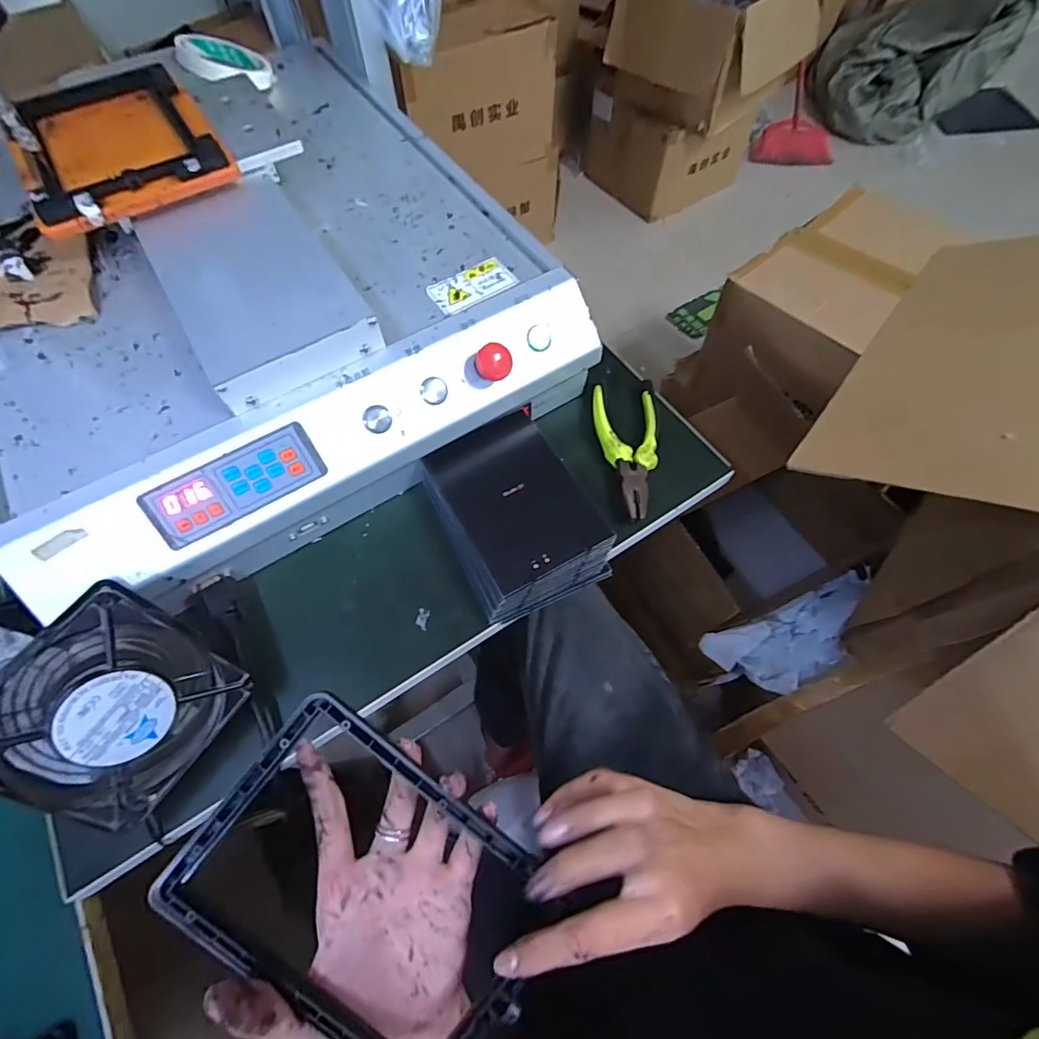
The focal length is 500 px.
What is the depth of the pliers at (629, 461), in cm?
46.4
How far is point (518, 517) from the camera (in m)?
0.41
